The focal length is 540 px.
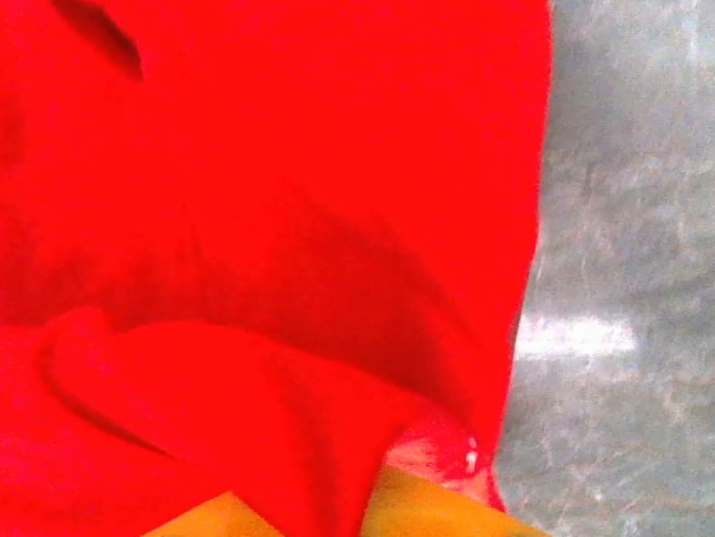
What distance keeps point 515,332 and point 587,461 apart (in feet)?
0.196

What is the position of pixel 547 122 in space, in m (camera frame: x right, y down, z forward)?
(0.052, -0.040, 0.148)

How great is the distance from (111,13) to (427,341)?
13.2cm

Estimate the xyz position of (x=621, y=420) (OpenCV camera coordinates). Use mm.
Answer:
(89, 51, 183)

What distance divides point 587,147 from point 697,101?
1.06 inches

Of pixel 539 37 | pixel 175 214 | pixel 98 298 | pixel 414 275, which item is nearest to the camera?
pixel 539 37

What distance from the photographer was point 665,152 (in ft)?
0.472

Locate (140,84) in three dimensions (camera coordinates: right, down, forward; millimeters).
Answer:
(-69, -58, 168)

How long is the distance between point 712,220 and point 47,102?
208mm

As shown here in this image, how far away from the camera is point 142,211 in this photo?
0.187 m

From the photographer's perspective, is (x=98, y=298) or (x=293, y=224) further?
(x=98, y=298)

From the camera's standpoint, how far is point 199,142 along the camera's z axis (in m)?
0.160

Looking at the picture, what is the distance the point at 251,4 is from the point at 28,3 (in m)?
0.080

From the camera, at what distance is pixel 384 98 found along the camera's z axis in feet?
0.460

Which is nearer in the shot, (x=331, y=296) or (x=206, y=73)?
(x=206, y=73)

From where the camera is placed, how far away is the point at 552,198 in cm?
15.7

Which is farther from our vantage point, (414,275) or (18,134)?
(18,134)

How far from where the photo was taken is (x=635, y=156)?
0.146m

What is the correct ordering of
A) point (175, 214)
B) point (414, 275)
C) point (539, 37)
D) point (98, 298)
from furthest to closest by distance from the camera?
1. point (98, 298)
2. point (175, 214)
3. point (414, 275)
4. point (539, 37)

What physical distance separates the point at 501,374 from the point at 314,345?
0.059 m

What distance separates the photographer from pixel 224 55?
14.5 centimetres

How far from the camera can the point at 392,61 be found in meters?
0.136

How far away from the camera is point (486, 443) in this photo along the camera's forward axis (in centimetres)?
17.4
